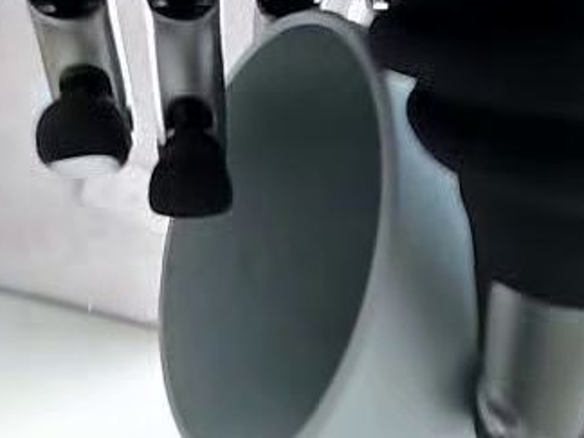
(1) What's the depth of point (426,323) in this frame? (in centimeters) Number only.
Solution: 9.2
(2) Find the depth of point (520,296). (in centimeters) Number only.
Solution: 7.7
(3) I want to know how far point (491,287) is from the camera. (in centimeters) Number only.
Solution: 8.1
(4) How far does point (224,401) lie from the point of view of this shot? (in centimeters) Number only.
Solution: 13.9
(5) Estimate how far from the lens point (296,332) is. (in centimeters) Number only.
Solution: 15.7
(6) the depth at point (177,132)? (in centimeters) Number only.
Solution: 12.6
(7) Depth reading at point (166,6)? (in centimeters) Number only.
Solution: 11.4
